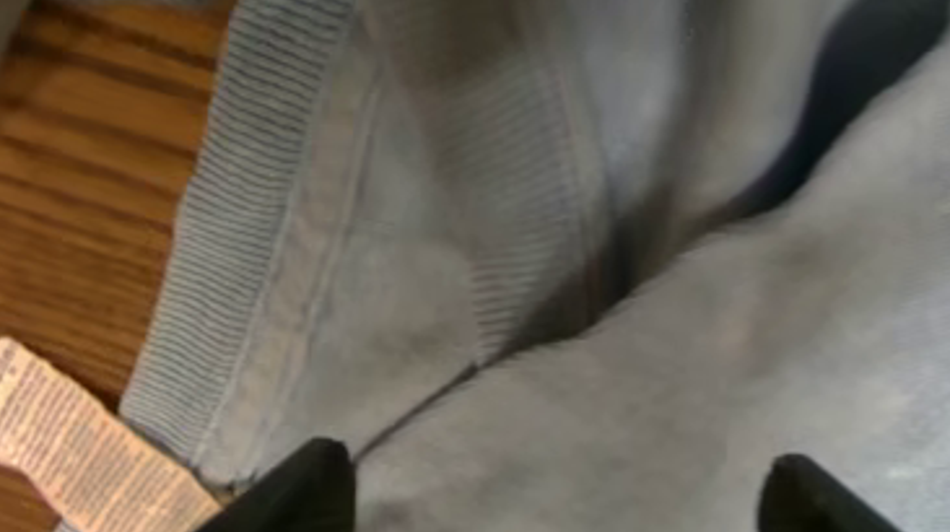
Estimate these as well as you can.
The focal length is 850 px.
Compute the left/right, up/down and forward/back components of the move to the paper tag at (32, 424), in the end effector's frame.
left 89mm, down 25mm, forward 38mm
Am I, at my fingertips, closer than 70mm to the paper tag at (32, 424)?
no
